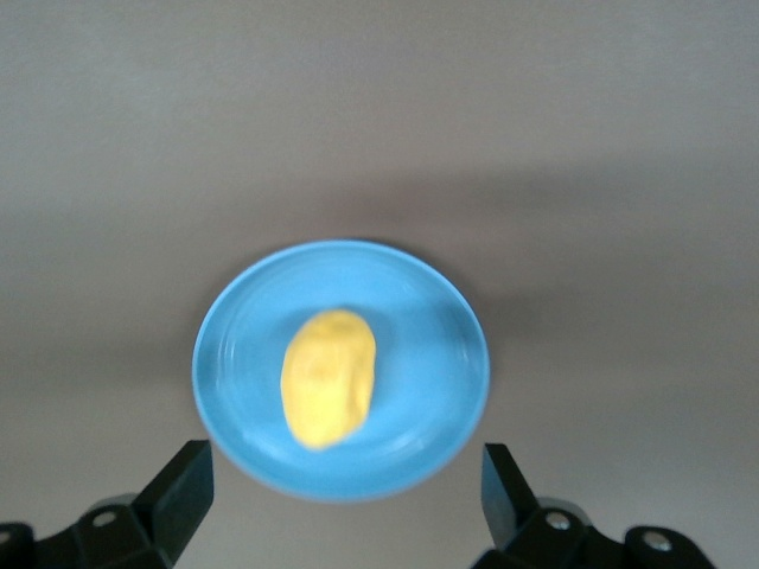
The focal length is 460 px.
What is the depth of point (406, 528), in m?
0.39
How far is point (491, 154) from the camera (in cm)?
29.3
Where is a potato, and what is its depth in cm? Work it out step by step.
Pixel: (327, 368)
Endpoints: (324, 448), (331, 310)
Apparent size = √((331 - 324)² + (448 - 310)²) = 138 px
Actual size ≈ 8.6 cm
Depth = focal length · actual size / apparent size = 460 · 8.6 / 138 = 28.7 cm
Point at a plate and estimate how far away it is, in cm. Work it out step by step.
Pixel: (433, 364)
Endpoints: (192, 370), (489, 370)
Apparent size = 489 - 192 = 297 px
Actual size ≈ 20.2 cm
Depth = focal length · actual size / apparent size = 460 · 20.2 / 297 = 31.3 cm
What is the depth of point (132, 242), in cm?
29.8
